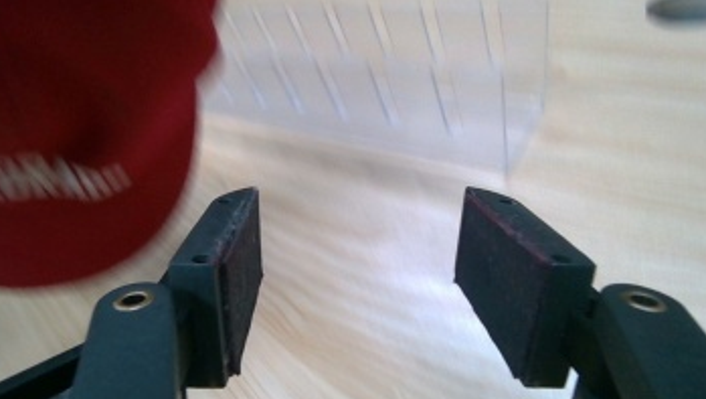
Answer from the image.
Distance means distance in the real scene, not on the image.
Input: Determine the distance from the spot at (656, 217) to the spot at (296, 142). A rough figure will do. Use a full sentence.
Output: As the crow flies, the spot at (656, 217) to the spot at (296, 142) is 22cm.
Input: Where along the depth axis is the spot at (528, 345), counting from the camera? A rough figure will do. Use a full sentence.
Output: In this image, the depth of the spot at (528, 345) is roughly 8cm.
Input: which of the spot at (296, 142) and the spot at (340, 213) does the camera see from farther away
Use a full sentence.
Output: Of the spot at (296, 142) and the spot at (340, 213), the more remote from the camera is the spot at (296, 142).
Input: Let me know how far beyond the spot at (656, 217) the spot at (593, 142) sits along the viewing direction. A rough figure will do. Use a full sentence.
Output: From the viewpoint, the spot at (593, 142) is farther than the spot at (656, 217) by approximately 4cm.
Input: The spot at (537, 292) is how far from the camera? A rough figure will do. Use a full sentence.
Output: The depth of the spot at (537, 292) is 8cm.
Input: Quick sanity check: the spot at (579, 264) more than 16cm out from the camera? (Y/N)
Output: N
